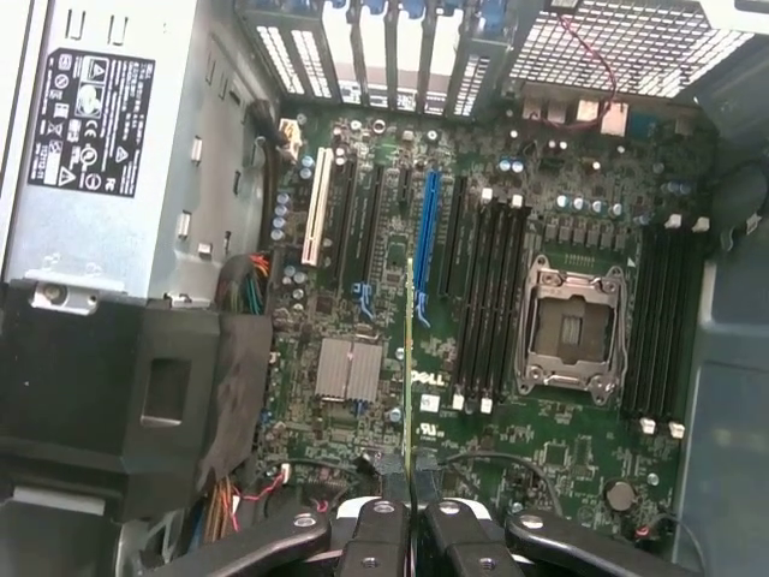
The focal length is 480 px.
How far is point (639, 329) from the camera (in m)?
0.345
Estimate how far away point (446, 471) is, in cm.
34.6
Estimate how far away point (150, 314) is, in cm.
20.9
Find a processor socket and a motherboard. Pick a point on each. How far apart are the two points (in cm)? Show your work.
Processor socket: at (572, 313), depth ≈ 34.7 cm
Motherboard: at (550, 237), depth ≈ 34.8 cm
Gap across the image ≈ 5.8 cm
Depth gap = 34.8 - 34.7 = 0.1 cm
Distance = √(gap across the image² + depth gap²) = √(5.8² + 0.1²) = 5.8 cm
